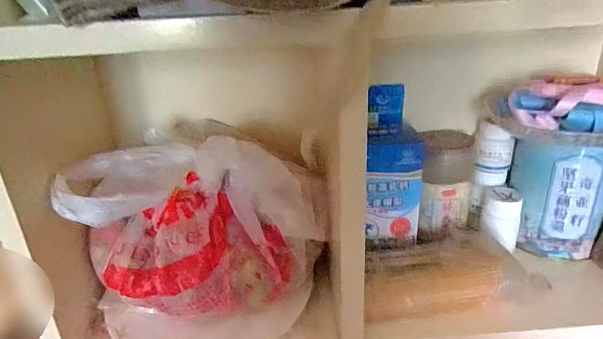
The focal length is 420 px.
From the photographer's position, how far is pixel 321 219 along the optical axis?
36.6 centimetres

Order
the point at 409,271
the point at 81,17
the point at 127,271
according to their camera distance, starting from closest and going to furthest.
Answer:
the point at 81,17 → the point at 127,271 → the point at 409,271

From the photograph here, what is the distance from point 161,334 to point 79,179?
0.15 m

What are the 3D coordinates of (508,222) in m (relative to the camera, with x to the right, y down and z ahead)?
(0.221, 0.057, 0.446)

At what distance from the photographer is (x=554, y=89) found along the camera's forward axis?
1.242ft

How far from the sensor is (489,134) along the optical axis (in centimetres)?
45.5

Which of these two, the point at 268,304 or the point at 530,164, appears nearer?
the point at 268,304

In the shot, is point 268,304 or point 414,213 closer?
point 268,304

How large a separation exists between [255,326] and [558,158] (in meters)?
0.33

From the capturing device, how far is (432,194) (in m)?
0.44

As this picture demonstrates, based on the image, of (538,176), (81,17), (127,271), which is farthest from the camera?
(538,176)

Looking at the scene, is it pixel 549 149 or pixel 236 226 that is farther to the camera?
pixel 549 149

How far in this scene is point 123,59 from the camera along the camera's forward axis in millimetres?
462

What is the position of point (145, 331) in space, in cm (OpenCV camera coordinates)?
(-13.4, 13.9, 35.8)

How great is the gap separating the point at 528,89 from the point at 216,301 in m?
0.34

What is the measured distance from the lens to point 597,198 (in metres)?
0.41

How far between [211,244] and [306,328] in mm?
111

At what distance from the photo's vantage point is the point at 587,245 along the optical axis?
433 mm

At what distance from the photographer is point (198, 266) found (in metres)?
0.34

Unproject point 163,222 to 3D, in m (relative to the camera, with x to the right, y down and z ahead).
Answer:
(-0.115, 0.044, 0.349)

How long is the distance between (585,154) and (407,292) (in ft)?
0.71

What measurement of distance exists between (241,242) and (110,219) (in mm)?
105

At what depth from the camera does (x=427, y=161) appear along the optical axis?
1.444ft
